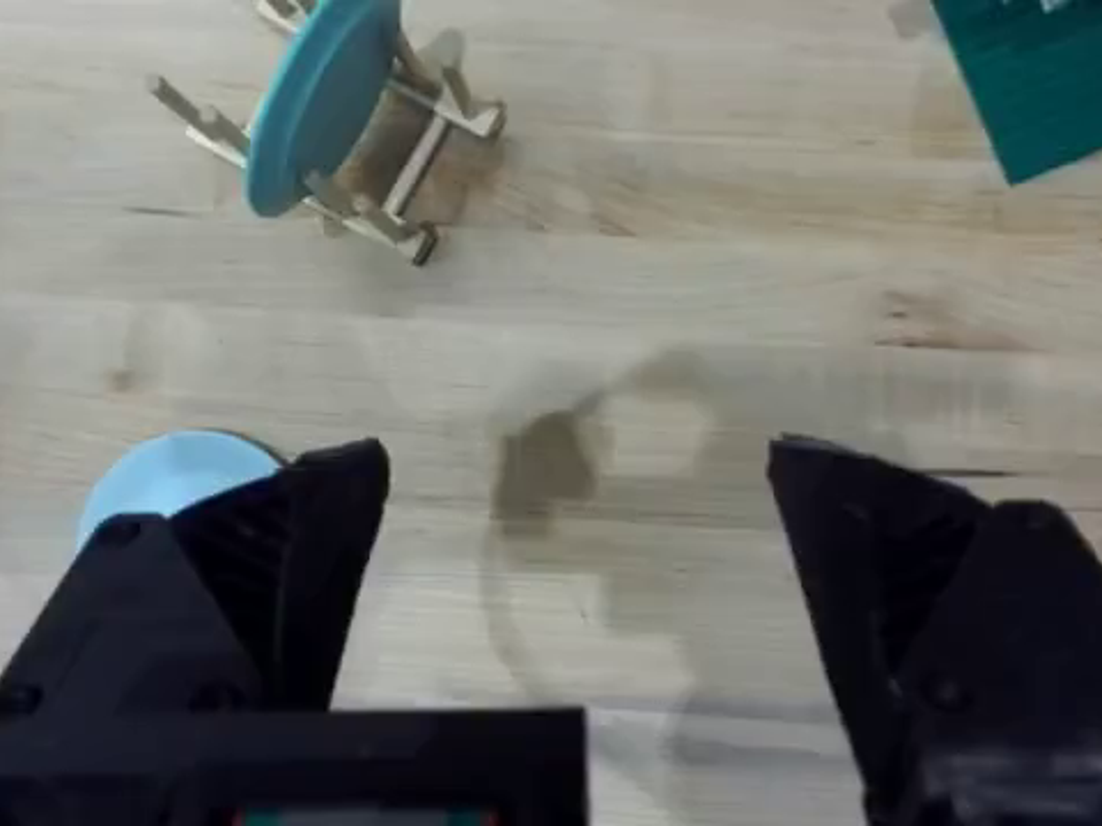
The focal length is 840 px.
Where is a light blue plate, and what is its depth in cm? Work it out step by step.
Position in the image: (187, 466)
Opposite edges: (85, 508), (249, 441)
Span in pixels = √((249 − 85)² + (508 − 441)²) = 177 px
Actual span ≈ 8.5 cm
Distance = focal length × actual span / span in pixels = 840 × 8.5 / 177 = 40.3 cm
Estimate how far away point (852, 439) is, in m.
0.395
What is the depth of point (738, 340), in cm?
39.9
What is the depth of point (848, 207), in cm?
39.9
